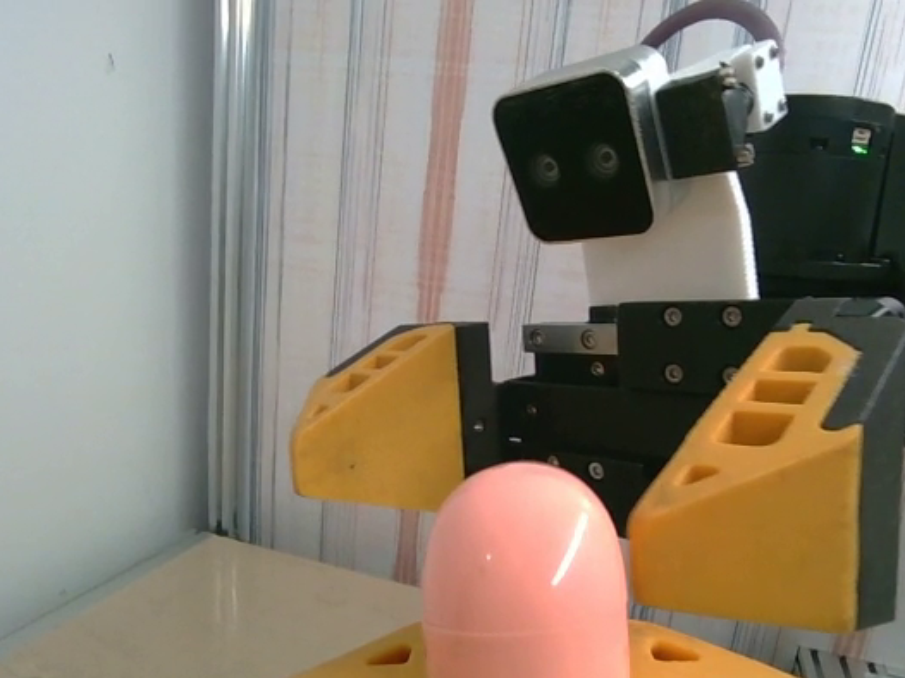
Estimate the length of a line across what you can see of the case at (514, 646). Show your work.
True size ~ 2.0 cm
Endpoints: (425, 650), (628, 641)
Size in the image = sqrt((628 - 425)**2 + (650 - 641)**2) = 203 px
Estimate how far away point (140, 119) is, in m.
0.71
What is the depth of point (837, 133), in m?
0.22
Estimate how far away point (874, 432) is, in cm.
10.3
